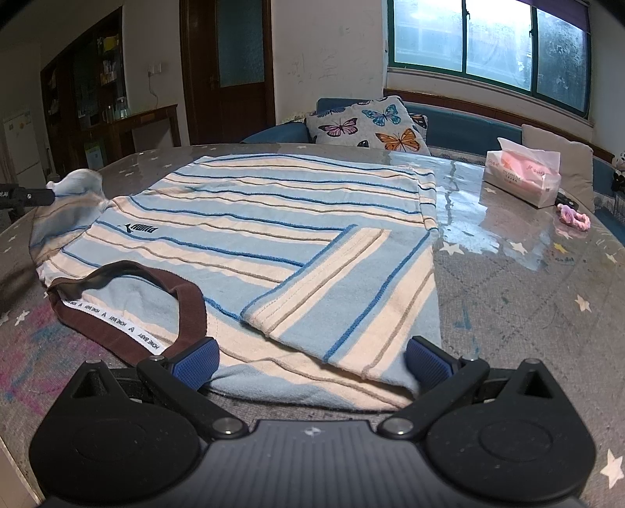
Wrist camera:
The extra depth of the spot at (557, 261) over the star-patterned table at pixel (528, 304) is 46 millimeters.
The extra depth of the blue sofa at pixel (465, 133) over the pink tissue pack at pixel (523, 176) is 1140 millimeters.
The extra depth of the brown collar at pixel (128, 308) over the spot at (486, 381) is 106 millimeters.
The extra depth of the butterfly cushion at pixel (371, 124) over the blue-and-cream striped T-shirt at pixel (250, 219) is 1121 millimeters.
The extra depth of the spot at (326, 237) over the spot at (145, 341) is 101 millimeters.
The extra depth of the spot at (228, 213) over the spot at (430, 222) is 45 millimeters.
